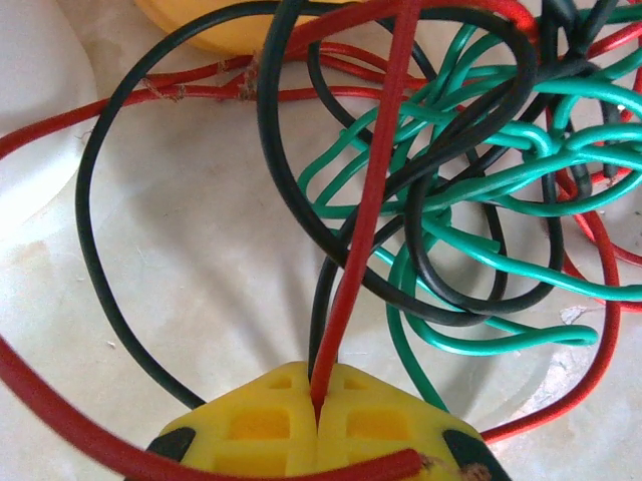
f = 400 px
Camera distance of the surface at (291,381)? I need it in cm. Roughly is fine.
Estimated at 8 cm.
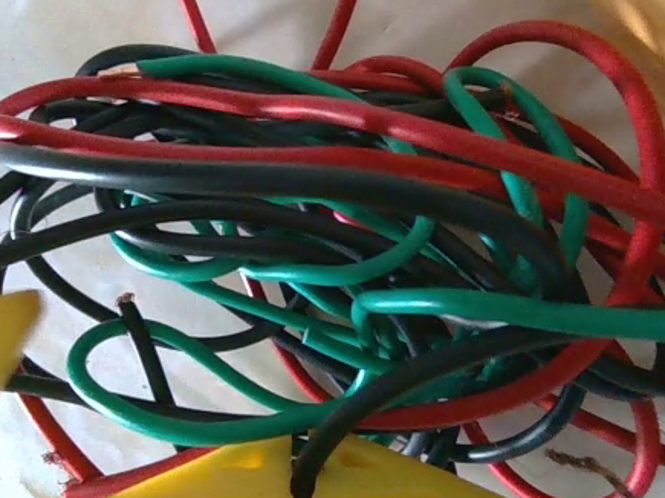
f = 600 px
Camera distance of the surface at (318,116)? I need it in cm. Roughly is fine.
Estimated at 8 cm.
